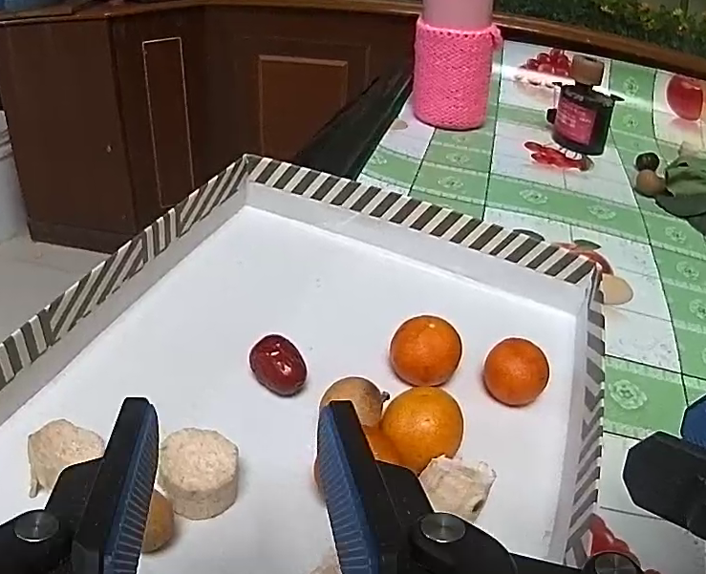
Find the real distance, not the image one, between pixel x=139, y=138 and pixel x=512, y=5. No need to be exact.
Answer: 100cm
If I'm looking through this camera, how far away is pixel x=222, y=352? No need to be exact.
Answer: 26cm
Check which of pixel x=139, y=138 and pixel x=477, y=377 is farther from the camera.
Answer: pixel x=139, y=138
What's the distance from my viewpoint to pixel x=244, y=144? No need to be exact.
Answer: 153cm
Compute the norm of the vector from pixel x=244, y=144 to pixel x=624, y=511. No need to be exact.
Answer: 145cm
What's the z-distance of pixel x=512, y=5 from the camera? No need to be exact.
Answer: 126cm
